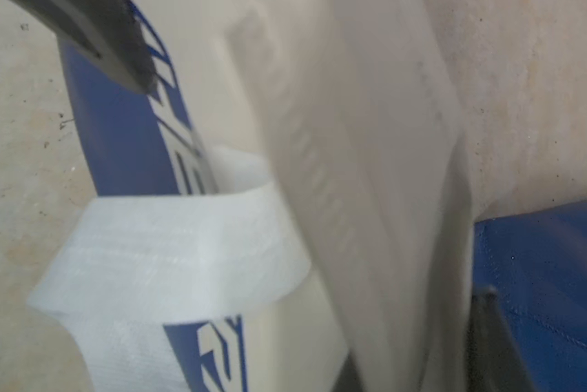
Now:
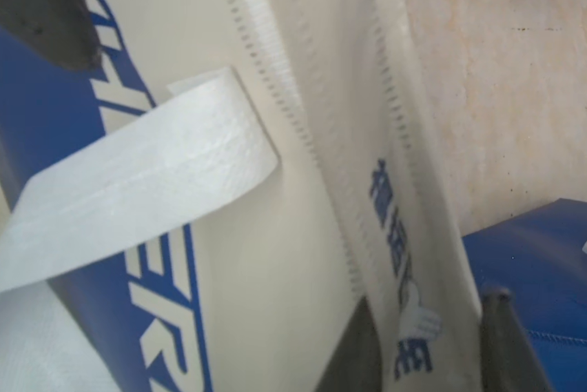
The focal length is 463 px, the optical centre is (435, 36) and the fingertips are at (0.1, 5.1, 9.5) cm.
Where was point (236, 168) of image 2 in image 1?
[267, 278]
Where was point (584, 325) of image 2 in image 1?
out of view
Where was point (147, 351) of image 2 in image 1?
[201, 342]
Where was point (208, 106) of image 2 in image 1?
[250, 212]
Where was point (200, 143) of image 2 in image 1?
[236, 248]
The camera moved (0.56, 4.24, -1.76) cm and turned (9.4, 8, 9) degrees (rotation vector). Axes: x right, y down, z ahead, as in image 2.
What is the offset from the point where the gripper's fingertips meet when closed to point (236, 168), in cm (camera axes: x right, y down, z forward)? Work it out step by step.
Match in image 1: (267, 278)
Lens distortion: small
Corrected for the turn = (267, 278) rotated by (-9.4, -8, -9) degrees = (219, 439)
Shift in y = 439 - 168 = 271 px
Pixels from centre = 439 - 36 = 403 px
Depth = (focal length * move down - pixels from centre * move ahead) / shift = (463 * 4.24 - 403 * (-1.76)) / 271 = (1963.12 - (-709.28)) / 271 = 2672.4 / 271 = 9.9 cm
Right of the camera: about -4.2 cm
Down from the camera: about 2.6 cm
Offset = (right, down, depth) - fingertips = (-4.2, 2.6, 9.9) - (0.1, 5.1, 9.5) = (-4.3, -2.5, 0.4) cm
Between the fingers? no
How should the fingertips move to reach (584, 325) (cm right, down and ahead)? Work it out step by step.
Match in image 1: out of view, so can't triangulate
Estimated depth: about 29.0 cm
Right of the camera: about 9.3 cm
Down from the camera: about 16.8 cm
Offset = (right, down, depth) - fingertips = (9.3, 16.8, 29.0) - (0.1, 5.1, 9.5) = (9.2, 11.7, 19.5) cm
Between the fingers? no
